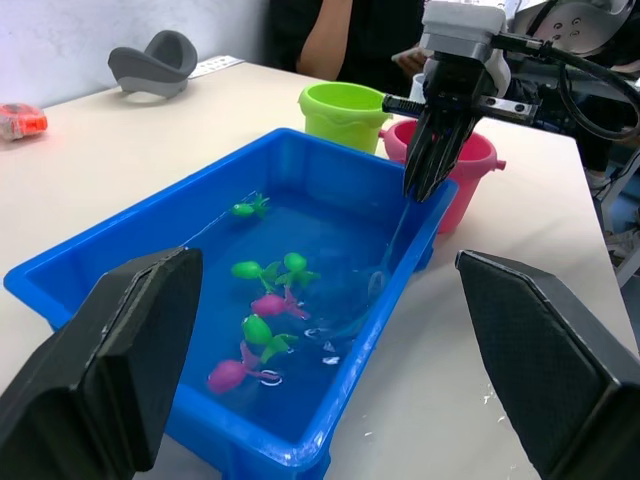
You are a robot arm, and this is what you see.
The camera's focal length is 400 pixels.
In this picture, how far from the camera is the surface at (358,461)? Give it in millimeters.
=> About 230 mm.
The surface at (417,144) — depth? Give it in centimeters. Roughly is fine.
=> About 31 cm.
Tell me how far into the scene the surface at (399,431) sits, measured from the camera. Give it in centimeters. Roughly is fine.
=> About 25 cm.
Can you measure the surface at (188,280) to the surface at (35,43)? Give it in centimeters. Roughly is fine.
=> About 73 cm.
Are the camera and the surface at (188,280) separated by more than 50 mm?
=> Yes.
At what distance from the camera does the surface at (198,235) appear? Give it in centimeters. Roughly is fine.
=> About 36 cm.
